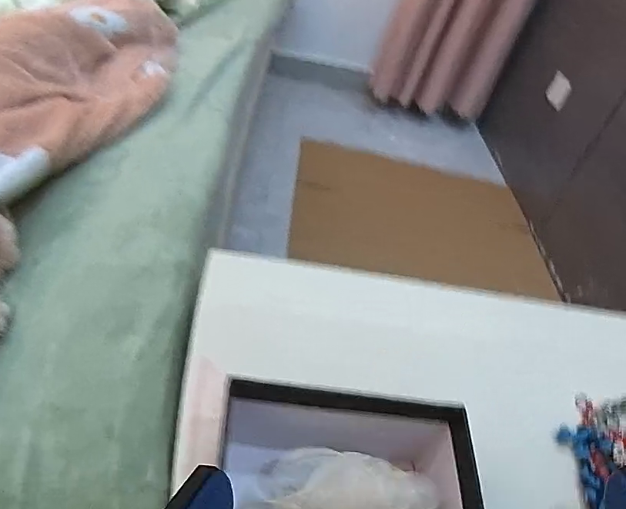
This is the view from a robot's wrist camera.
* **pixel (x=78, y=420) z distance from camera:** 21.2 cm
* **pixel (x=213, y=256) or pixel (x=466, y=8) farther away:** pixel (x=466, y=8)
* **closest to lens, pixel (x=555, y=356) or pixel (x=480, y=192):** pixel (x=555, y=356)
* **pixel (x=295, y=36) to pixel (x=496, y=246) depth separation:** 40.9 cm
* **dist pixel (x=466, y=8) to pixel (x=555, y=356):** 137.3 cm
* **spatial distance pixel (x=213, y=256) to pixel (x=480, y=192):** 120.4 cm
